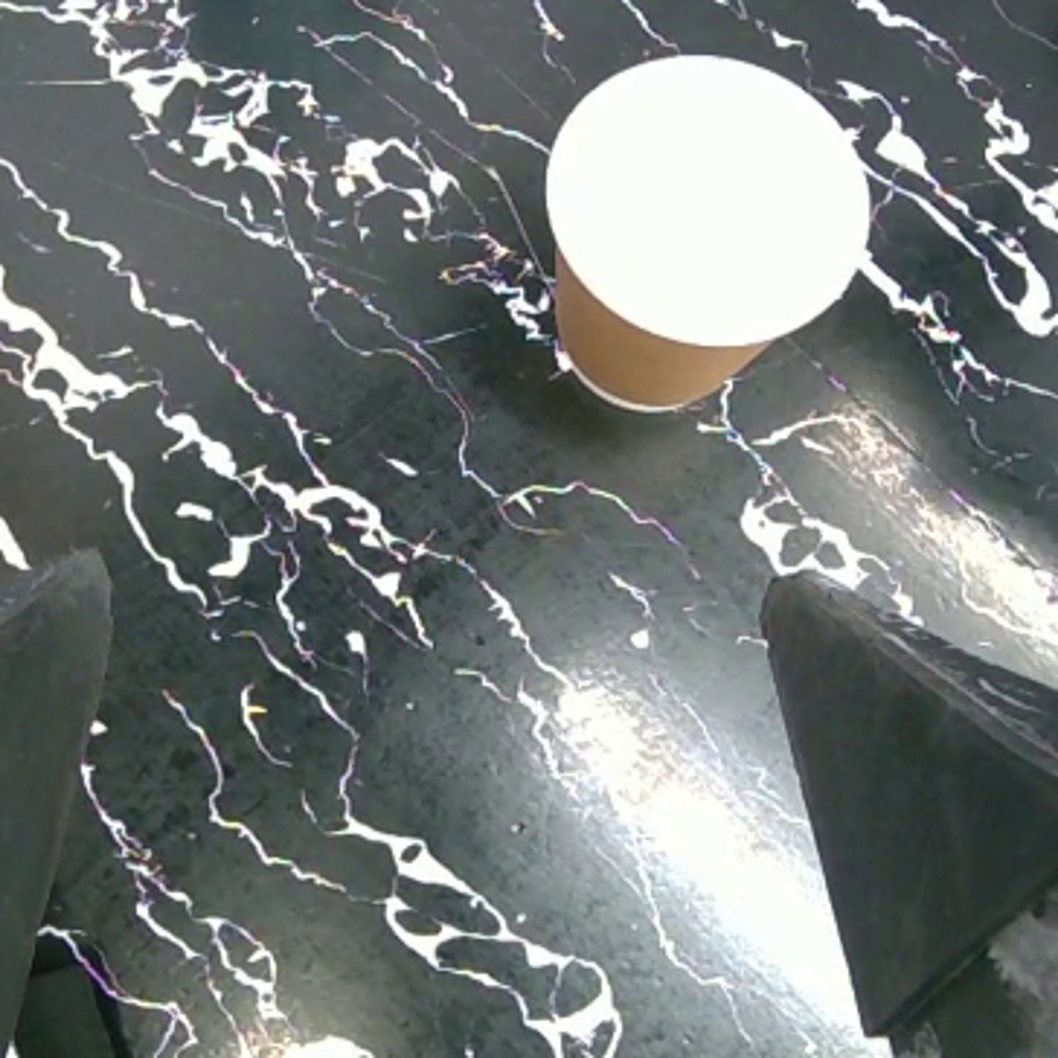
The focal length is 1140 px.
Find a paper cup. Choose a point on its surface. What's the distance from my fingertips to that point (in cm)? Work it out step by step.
Where the fingertips would meet: pixel (443, 596), depth: about 14.9 cm
Paper cup: pixel (707, 190), depth: about 30.7 cm
Forward = object depth - fingertip depth = 30.7 - 14.9 = 15.8 cm
Right of the fingertips: about 7.0 cm
Down from the fingertips: about -9.0 cm
Distance = sqrt(forward^2 + right^2 + down^2) = sqrt(15.8^2 + 7.0^2 + (-9.0)^2) = 19.5 cm
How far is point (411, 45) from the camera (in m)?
0.428
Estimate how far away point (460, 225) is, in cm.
40.6
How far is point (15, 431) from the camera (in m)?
0.377
